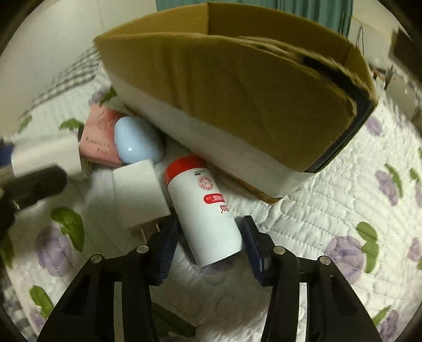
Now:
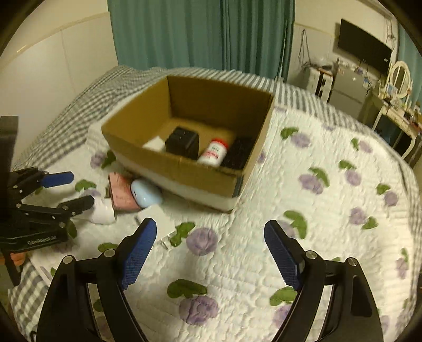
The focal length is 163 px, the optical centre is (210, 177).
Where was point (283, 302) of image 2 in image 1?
out of view
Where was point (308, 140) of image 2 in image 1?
[381, 128]
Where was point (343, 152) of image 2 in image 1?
[412, 159]
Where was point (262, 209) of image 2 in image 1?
[329, 211]
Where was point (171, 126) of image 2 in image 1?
hidden
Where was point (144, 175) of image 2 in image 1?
[140, 109]
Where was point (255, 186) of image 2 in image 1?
hidden
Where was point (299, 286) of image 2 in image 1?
on the gripper
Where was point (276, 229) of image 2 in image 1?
on the gripper
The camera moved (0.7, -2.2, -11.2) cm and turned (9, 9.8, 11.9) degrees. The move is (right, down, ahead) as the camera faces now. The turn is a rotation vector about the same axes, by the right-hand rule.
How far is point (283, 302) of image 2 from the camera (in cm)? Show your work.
Same point in image 1: out of view, so can't triangulate
Estimated depth ≈ 14.2 cm
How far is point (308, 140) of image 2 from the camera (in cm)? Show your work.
Same point in image 1: (381, 128)
Lens distortion: too large to triangulate
Estimated depth ≈ 30.5 cm
